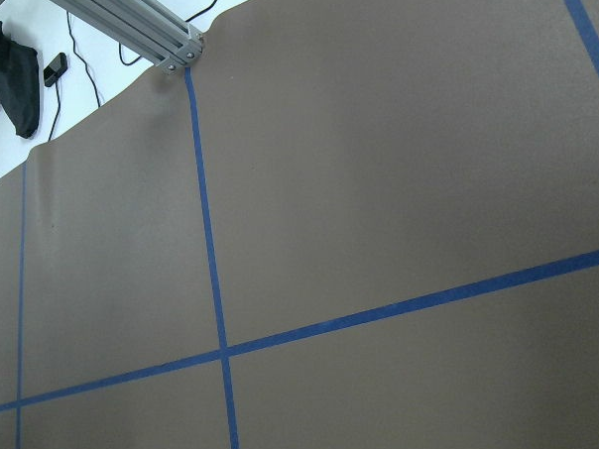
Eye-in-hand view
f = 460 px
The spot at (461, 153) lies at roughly 15.1 inches from the camera.
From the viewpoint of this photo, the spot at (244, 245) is 19.3 inches away.
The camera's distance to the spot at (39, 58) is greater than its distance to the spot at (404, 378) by 27.5 inches.
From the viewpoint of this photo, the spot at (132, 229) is 23.5 inches away.
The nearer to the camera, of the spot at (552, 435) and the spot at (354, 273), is the spot at (552, 435).
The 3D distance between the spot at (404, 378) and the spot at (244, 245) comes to 8.4 inches.
